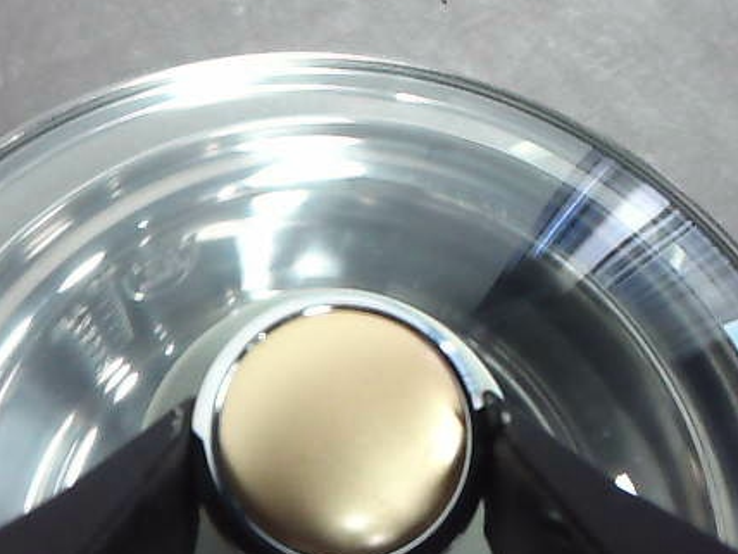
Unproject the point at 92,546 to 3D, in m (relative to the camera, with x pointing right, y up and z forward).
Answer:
(-0.029, -0.029, 0.083)

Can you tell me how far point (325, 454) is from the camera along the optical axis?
0.358ft

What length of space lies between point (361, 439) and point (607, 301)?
0.092 meters

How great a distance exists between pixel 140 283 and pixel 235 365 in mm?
81

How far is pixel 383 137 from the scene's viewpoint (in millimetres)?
189

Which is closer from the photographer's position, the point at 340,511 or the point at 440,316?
the point at 340,511

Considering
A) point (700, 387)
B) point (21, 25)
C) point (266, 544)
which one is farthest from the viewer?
point (21, 25)

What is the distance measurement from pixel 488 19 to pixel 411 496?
40.7 cm

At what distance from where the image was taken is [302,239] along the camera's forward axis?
0.197 metres

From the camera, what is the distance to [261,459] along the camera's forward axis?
10.9cm

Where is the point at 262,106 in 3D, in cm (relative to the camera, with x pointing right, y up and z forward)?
(-2.5, 4.0, 18.4)

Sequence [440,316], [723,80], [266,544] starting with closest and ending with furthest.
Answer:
[266,544], [440,316], [723,80]

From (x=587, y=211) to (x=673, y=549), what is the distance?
0.110 m

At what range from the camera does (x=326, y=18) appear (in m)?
0.453

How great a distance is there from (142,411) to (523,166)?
111 millimetres

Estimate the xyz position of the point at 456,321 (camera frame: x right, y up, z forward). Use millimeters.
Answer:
(22, -11, 200)

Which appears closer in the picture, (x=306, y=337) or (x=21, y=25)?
(x=306, y=337)

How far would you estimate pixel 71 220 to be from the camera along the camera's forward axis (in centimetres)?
17.5

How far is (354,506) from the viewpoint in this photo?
10.7 centimetres

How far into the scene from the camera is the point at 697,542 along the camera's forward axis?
0.085 meters

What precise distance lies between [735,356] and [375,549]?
0.330 ft

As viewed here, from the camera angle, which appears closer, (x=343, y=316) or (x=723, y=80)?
(x=343, y=316)

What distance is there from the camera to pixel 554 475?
0.100 metres
